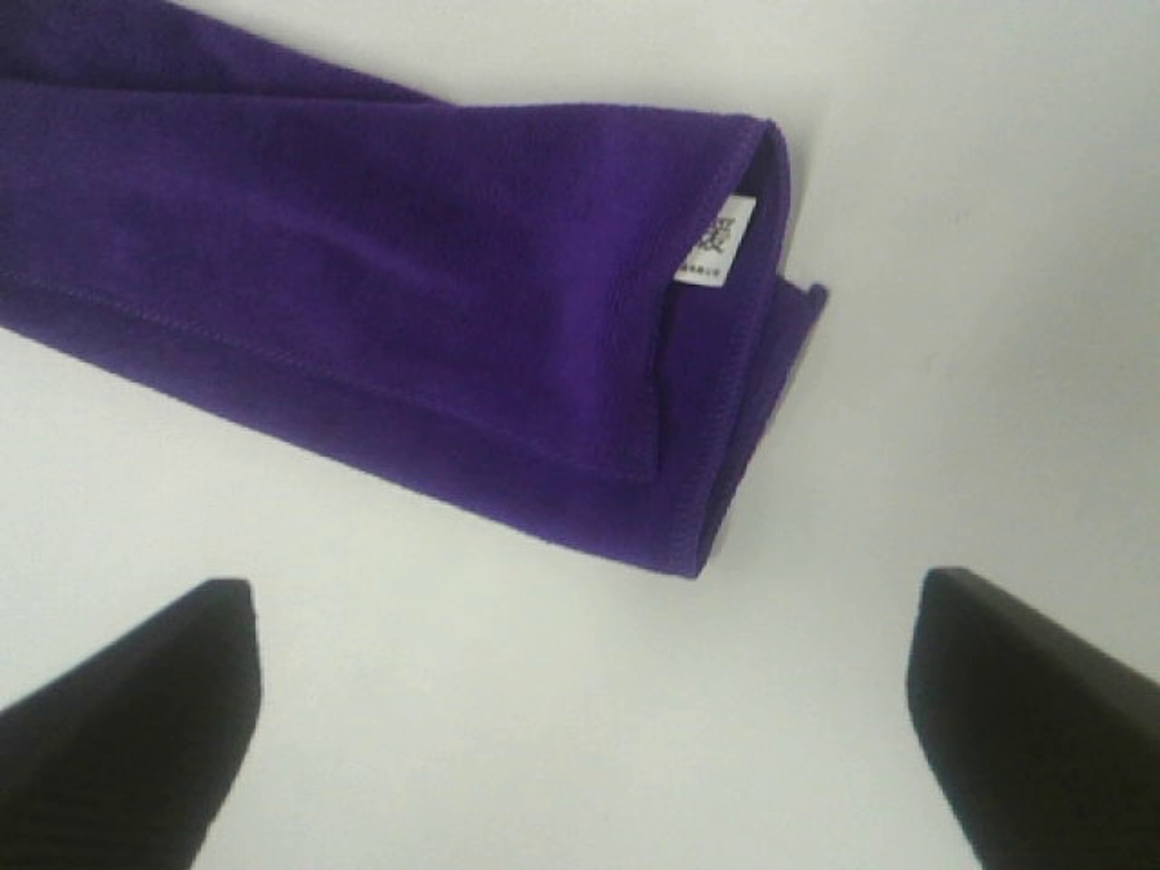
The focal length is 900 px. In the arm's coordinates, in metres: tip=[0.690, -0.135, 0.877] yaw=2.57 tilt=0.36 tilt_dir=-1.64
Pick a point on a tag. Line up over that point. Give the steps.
Tag: pixel (707, 267)
Going straight down, the gripper lands at: (650, 503)
Offset right in the picture: about 0.014 m
Offset up in the picture: about 0.060 m
Picture right, in the arm's axes = (cos(yaw), sin(yaw)) = (cos(2.57), sin(2.57)) = (-0.841, 0.541)
Picture up, in the arm's axes = (-sin(yaw), cos(yaw)) = (-0.541, -0.841)
Move = offset right * picture right + offset up * picture up = 0.014 * (-0.841, 0.541) + 0.060 * (-0.541, -0.841) = (-0.044, -0.043) m
Target = tip + move = (0.690, -0.135) + (-0.044, -0.043) = (0.646, -0.178) m
Distance to move = sqrt((-0.044)^2 + (-0.043)^2) = 0.062 m
Already lined up (within 0.02 m)? 0.062 >= 0.02, so no
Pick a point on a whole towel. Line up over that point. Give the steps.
Whole towel: pixel (421, 289)
Going straight down, the gripper lands at: (650, 503)
Offset right in the picture: about -0.060 m
Offset up in the picture: about 0.054 m
Picture right, in the arm's axes = (cos(yaw), sin(yaw)) = (cos(2.57), sin(2.57)) = (-0.841, 0.541)
Picture up, in the arm's axes = (-sin(yaw), cos(yaw)) = (-0.541, -0.841)
Move = offset right * picture right + offset up * picture up = -0.060 * (-0.841, 0.541) + 0.054 * (-0.541, -0.841) = (0.021, -0.078) m
Target = tip + move = (0.690, -0.135) + (0.021, -0.078) = (0.711, -0.213) m
Distance to move = sqrt(0.021^2 + (-0.078)^2) = 0.081 m
Already lined up (within 0.02 m)? 0.081 >= 0.02, so no
